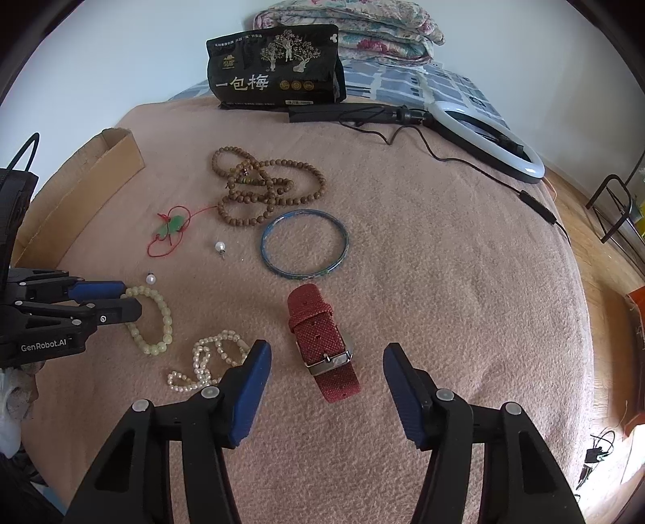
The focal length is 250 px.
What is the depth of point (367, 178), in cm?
24.5
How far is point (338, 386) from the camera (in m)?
0.11
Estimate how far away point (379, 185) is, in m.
0.24
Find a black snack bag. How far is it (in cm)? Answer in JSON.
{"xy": [242, 77], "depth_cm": 28.8}
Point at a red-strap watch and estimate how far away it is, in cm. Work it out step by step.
Location: (325, 353)
Opposite edges: (300, 353), (340, 334)
Size in pixels = sqrt((340 - 300)^2 + (353 - 334)^2) = 44 px
Actual size ≈ 1.9 cm
Distance = focal length * actual size / size in pixels = 250 * 1.9 / 44 = 10.8 cm
